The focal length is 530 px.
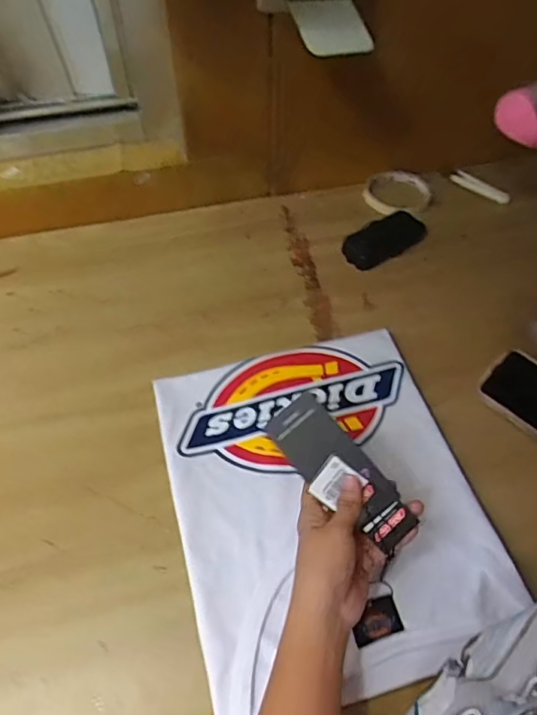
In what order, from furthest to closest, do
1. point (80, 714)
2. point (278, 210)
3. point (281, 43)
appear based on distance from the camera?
1. point (278, 210)
2. point (281, 43)
3. point (80, 714)

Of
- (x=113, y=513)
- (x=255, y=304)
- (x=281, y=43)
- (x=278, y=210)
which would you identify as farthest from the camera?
(x=278, y=210)

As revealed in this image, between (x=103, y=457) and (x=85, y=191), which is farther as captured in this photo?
(x=85, y=191)

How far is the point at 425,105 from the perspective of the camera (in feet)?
2.32

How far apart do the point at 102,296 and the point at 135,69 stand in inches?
10.18

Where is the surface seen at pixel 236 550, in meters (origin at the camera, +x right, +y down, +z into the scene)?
(-0.027, 0.163, 0.441)

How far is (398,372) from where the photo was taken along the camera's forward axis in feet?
1.80

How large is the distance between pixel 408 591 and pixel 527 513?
14.6 centimetres

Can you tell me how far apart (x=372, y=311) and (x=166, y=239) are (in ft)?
0.87

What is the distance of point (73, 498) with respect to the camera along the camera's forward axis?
0.48 m

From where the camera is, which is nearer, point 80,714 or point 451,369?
point 80,714

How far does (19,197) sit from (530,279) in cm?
60.4

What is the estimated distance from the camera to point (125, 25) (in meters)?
0.59

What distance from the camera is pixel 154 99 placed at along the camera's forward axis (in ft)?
2.16

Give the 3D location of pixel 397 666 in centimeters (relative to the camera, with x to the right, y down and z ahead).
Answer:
(9.8, 23.5, 38.5)

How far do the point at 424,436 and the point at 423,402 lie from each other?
0.04m

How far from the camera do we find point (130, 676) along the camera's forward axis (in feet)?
1.31

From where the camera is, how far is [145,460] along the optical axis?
508 mm

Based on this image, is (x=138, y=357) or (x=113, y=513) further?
(x=138, y=357)

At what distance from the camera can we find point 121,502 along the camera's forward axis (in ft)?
1.59

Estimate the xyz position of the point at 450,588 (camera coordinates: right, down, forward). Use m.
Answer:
(0.150, 0.191, 0.421)

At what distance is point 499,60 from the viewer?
66.3 centimetres

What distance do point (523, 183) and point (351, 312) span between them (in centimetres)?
33.8
